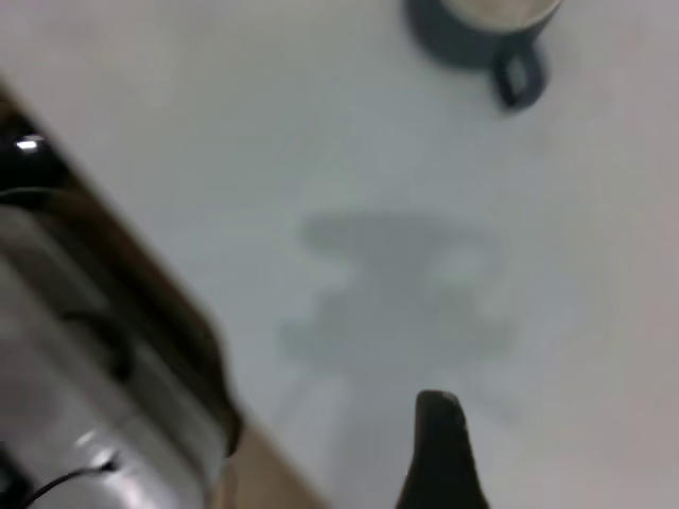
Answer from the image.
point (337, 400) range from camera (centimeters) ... 45.8
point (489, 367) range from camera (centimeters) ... 45.8
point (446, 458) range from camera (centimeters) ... 9.9
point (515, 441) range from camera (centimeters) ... 46.1
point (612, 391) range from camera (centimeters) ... 46.0
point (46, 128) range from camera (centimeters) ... 44.6
